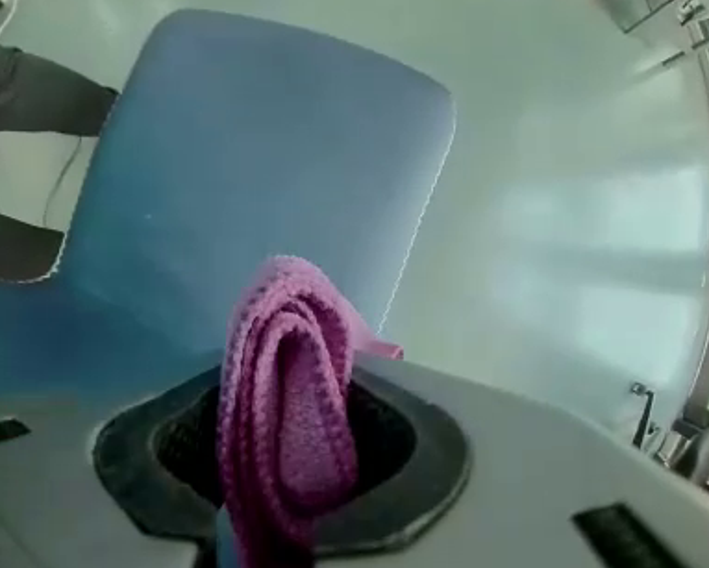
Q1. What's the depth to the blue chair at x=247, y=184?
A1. 9.7in

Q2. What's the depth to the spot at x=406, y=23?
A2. 24.0in

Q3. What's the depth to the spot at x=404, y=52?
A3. 24.8in

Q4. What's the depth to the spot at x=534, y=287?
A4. 33.6in

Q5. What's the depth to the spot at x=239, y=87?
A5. 8.8in

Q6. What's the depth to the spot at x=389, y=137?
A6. 10.5in

